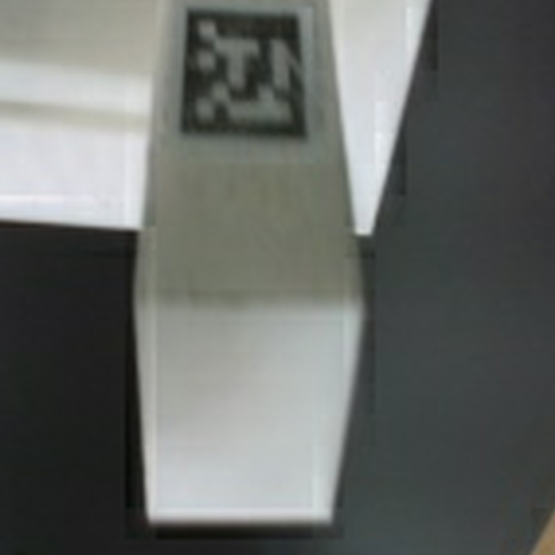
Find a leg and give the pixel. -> <244, 283>
